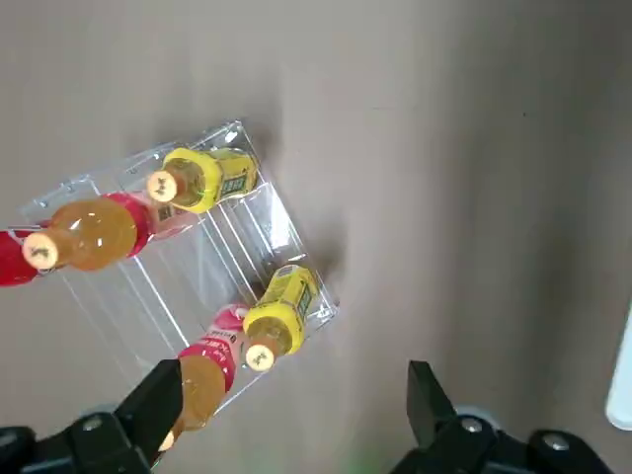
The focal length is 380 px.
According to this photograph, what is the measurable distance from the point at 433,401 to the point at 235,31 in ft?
1.78

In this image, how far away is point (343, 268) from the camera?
1.880ft

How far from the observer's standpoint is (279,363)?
2.050ft

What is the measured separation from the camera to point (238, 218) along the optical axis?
0.57 metres

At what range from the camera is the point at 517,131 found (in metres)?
0.50

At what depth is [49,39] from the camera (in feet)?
1.79

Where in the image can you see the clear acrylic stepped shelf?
(189, 281)

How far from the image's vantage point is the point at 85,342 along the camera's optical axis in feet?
2.18

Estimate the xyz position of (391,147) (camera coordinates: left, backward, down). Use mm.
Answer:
(-101, -524, -130)

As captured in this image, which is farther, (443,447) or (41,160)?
(41,160)

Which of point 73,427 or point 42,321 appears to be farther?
point 42,321

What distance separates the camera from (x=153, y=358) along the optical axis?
2.147ft

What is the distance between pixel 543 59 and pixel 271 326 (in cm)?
46.6

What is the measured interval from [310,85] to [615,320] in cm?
54.2

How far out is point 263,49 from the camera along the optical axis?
0.52 meters

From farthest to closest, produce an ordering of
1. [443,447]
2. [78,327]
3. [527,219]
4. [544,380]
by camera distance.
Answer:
[78,327], [544,380], [527,219], [443,447]

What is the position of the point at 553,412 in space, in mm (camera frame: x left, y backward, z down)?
(-364, -586, 262)

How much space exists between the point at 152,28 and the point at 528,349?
2.331 ft
